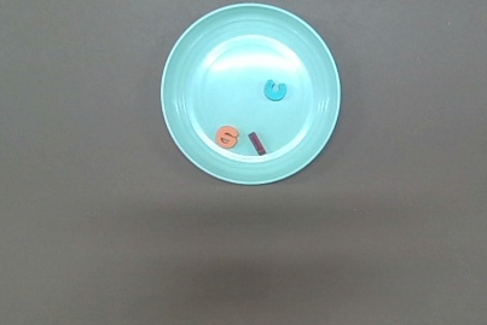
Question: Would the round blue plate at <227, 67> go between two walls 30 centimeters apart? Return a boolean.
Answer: True

